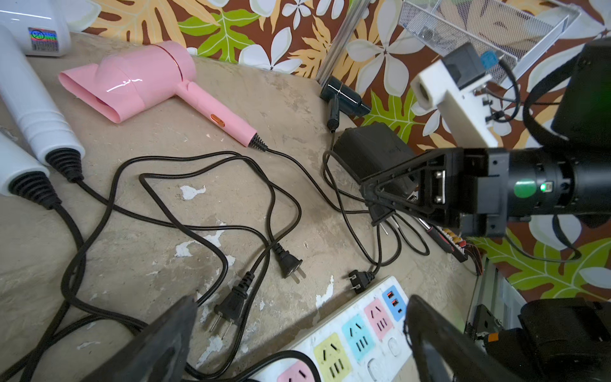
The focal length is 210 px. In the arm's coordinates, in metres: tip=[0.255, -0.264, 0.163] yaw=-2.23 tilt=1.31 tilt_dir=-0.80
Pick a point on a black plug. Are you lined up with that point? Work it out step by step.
Black plug: pixel (228, 309)
Spot straight below the gripper: (226, 365)
Offset right in the image ≈ -0.011 m
Offset up in the image ≈ 0.037 m
Image right, in the arm's axes = (cos(yaw), sin(yaw)) = (cos(-2.23), sin(-2.23)) = (-0.612, -0.790)
Image up, in the arm's axes = (-sin(yaw), cos(yaw)) = (0.790, -0.612)
Move = offset right × image right + offset up × image up = -0.011 × (-0.612, -0.790) + 0.037 × (0.790, -0.612) = (0.036, -0.014) m
New position = tip + move = (0.255, -0.264) + (0.036, -0.014) = (0.291, -0.278) m
Distance to move = √(0.036² + (-0.014)²) = 0.039 m
Lined up (within 0.02 m)? 0.039 ≥ 0.02, so no
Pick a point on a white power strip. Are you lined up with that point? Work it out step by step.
White power strip: pixel (357, 348)
Spot straight below the gripper: (226, 365)
Offset right in the image ≈ 0.129 m
Offset up in the image ≈ 0.018 m
Image right, in the arm's axes = (cos(yaw), sin(yaw)) = (cos(-2.23), sin(-2.23)) = (-0.612, -0.790)
Image up, in the arm's axes = (-sin(yaw), cos(yaw)) = (0.790, -0.612)
Move = offset right × image right + offset up × image up = 0.129 × (-0.612, -0.790) + 0.018 × (0.790, -0.612) = (-0.065, -0.113) m
New position = tip + move = (0.255, -0.264) + (-0.065, -0.113) = (0.190, -0.377) m
Distance to move = √((-0.065)² + (-0.113)²) = 0.130 m
Lined up (within 0.02 m)? 0.130 ≥ 0.02, so no
